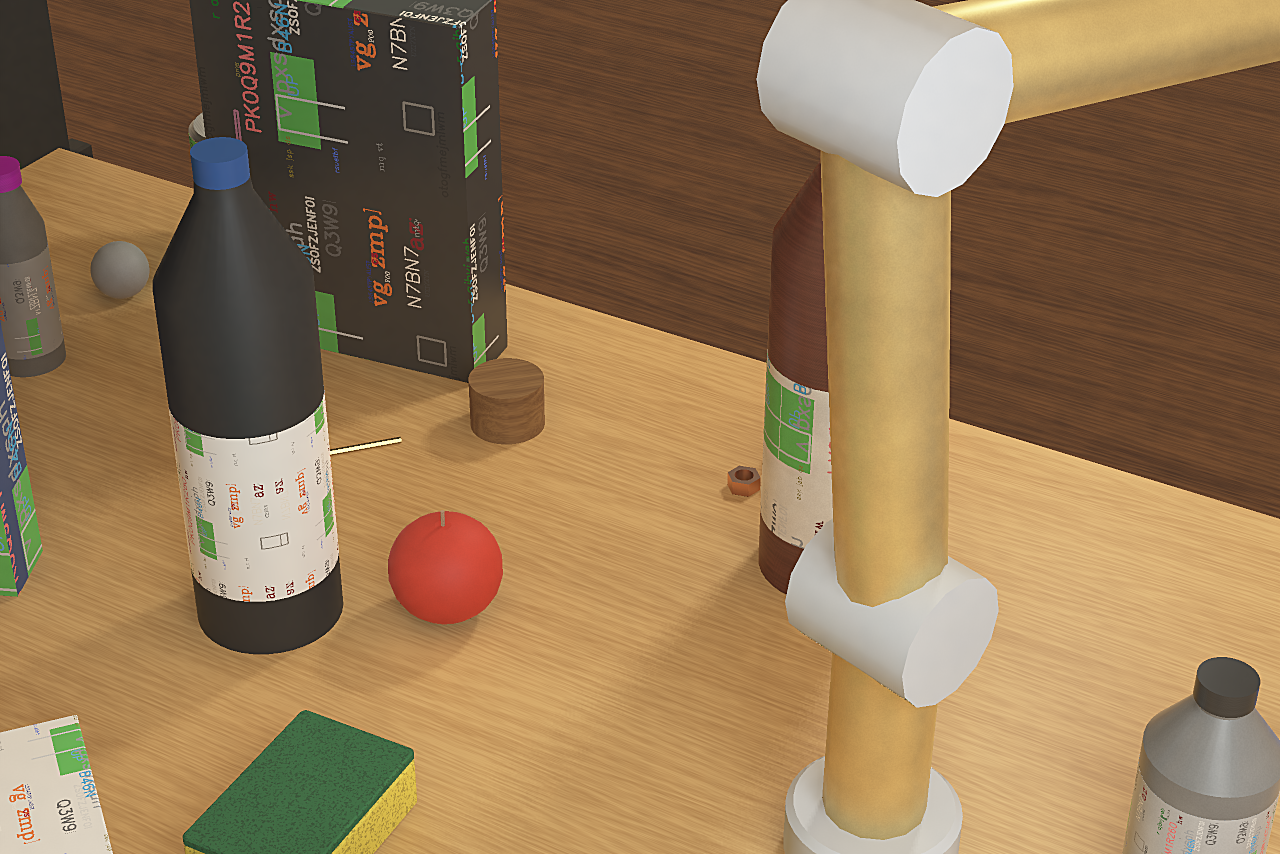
**Question:** Along the viewing direction, how far away is the ball at <119, 270> (m)? Use a full sentence.
**Answer:** The picture puts the ball at <119, 270> at a depth of 1.62 m.

**Question:** Need depth of the bottle at <248, 414> from the camera. In m, please. Use a full sentence.
**Answer:** The bottle at <248, 414> lies at roughly 1.21 m from the camera.

**Question:** Along the viewing direction, how far away is the spot at <755, 669> (m)? Use a full sentence.
**Answer:** The range from the camera to the spot at <755, 669> is 1.30 m.

**Question:** How far from the camera would you say the spot at <893, 179> is (m)? Use a full sentence.
**Answer:** The spot at <893, 179> is at a depth of 0.88 m.

**Question:** the depth at the spot at <1191, 209> (m)? Use a full sentence.
**Answer:** The spot at <1191, 209> sits 3.65 m from the camera.

**Question:** Let me know the depth of the spot at <514, 341>. In m, please. Use a full sentence.
**Answer:** Along the camera's viewing axis, the spot at <514, 341> is 1.60 m out.

**Question:** Can you tell how far the spot at <862, 103> is from the camera (m)? Use a full sentence.
**Answer:** The spot at <862, 103> has a depth from the camera of 0.87 m.

